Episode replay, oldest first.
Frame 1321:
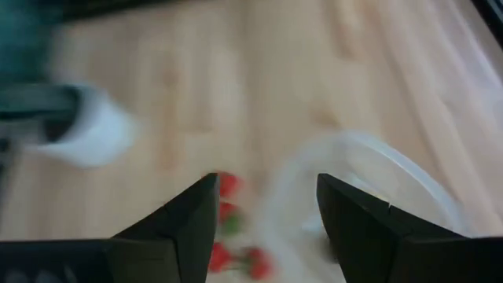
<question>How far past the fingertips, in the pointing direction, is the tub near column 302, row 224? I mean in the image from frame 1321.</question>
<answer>Looking down the gripper's axis, the fingertips are behind the tub near column 302, row 224 by 14.4 centimeters.</answer>
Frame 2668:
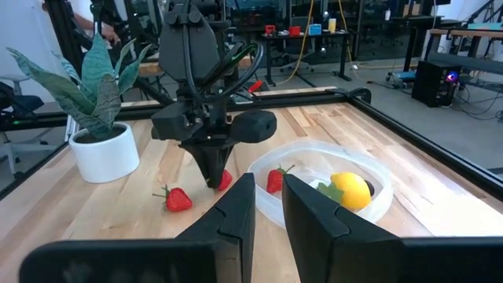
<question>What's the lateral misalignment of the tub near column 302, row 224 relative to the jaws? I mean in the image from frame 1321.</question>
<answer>Relative to the jaws, the side-to-side position of the tub near column 302, row 224 is 4.9 centimeters right.</answer>
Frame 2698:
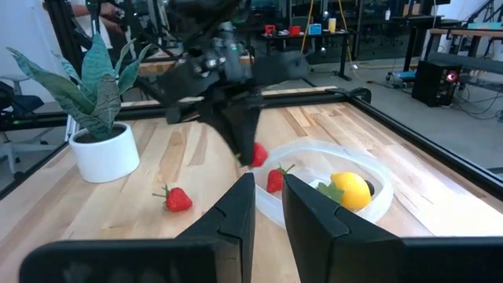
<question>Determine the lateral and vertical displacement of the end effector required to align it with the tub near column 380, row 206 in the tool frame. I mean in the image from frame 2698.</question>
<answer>To line the gripper up with the tub near column 380, row 206, it should move 13.5 centimeters right and 11.4 centimeters down.</answer>
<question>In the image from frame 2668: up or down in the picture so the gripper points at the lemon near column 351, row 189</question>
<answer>For pointing at the lemon near column 351, row 189, the required shift in the wrist image is down.</answer>
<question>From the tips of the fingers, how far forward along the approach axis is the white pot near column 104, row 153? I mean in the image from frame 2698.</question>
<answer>The gripper's remaining advance to be level with the white pot near column 104, row 153 is 28.3 centimeters.</answer>
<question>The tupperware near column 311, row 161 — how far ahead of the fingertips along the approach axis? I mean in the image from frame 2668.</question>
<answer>The axial distance from the jaws to the tupperware near column 311, row 161 is 29.5 centimeters.</answer>
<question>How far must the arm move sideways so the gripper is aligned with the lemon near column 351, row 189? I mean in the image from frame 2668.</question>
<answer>For the fingers to line up with the lemon near column 351, row 189, the hand should shift 11.5 centimeters right.</answer>
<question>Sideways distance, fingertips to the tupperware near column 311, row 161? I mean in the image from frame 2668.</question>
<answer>Taken left-right from the claw, the tupperware near column 311, row 161 is located 9.1 centimeters right.</answer>
